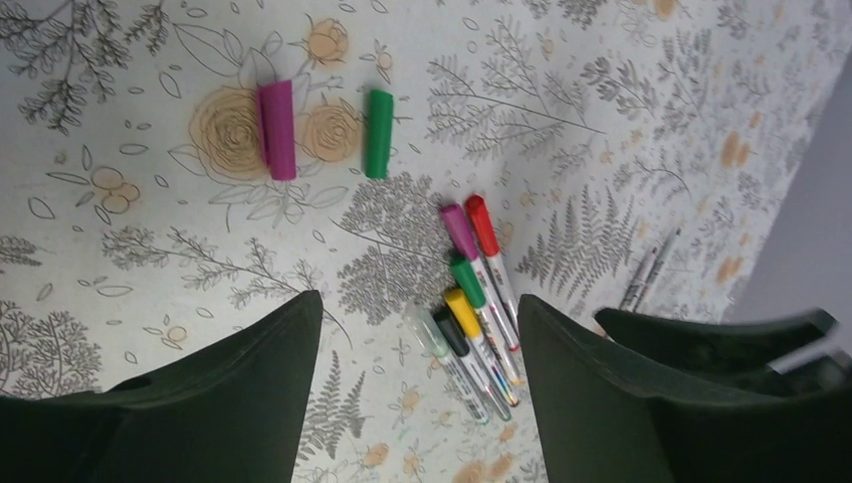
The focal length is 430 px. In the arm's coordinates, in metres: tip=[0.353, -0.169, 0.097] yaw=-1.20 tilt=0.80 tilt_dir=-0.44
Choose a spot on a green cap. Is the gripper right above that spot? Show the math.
Green cap: pixel (380, 103)
Where the gripper would land: (317, 233)
Error right in the picture: about 0.032 m
Error up in the picture: about 0.061 m
Picture right, in the arm's axes = (cos(yaw), sin(yaw)) = (cos(-1.20), sin(-1.20)) = (0.362, -0.932)
Picture up, in the arm's axes = (-sin(yaw), cos(yaw)) = (0.932, 0.362)
Move = error right * picture right + error up * picture up = 0.032 * (0.362, -0.932) + 0.061 * (0.932, 0.362) = (0.068, -0.008) m
Goal = tip + move = (0.353, -0.169) + (0.068, -0.008) = (0.421, -0.177) m
Distance to move = sqrt(0.068^2 + (-0.008)^2) = 0.068 m
Lined up (within 0.02 m)? 0.068 >= 0.02, so no
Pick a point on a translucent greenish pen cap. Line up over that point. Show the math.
Translucent greenish pen cap: pixel (418, 319)
Where the gripper would land: (317, 233)
Error right in the picture: about 0.059 m
Error up in the picture: about -0.067 m
Picture right, in the arm's axes = (cos(yaw), sin(yaw)) = (cos(-1.20), sin(-1.20)) = (0.362, -0.932)
Picture up, in the arm's axes = (-sin(yaw), cos(yaw)) = (0.932, 0.362)
Move = error right * picture right + error up * picture up = 0.059 * (0.362, -0.932) + (-0.067) * (0.932, 0.362) = (-0.041, -0.079) m
Goal = tip + move = (0.353, -0.169) + (-0.041, -0.079) = (0.312, -0.248) m
Distance to move = sqrt((-0.041)^2 + (-0.079)^2) = 0.089 m
Lined up before moving (within 0.02 m)? 0.089 >= 0.02, so no
